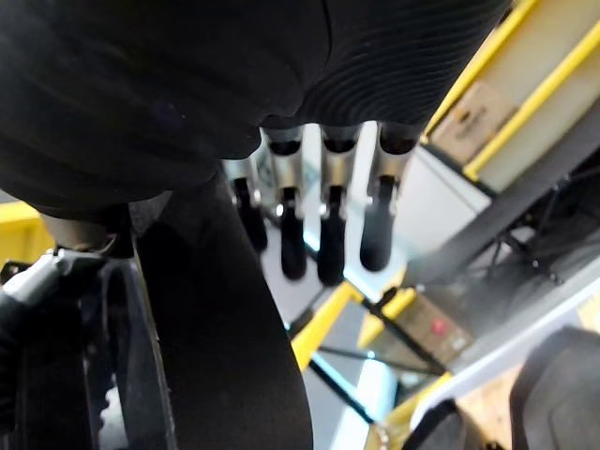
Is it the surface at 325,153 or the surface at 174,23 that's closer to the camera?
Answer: the surface at 174,23
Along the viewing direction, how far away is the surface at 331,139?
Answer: approx. 4.8 inches
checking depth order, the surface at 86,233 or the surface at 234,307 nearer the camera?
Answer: the surface at 234,307
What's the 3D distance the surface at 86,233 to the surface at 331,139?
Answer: approx. 5.2 inches
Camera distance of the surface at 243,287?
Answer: approx. 5.1 inches
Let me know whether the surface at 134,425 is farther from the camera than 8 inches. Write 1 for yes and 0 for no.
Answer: 0
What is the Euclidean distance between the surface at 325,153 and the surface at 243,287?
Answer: approx. 2.9 inches
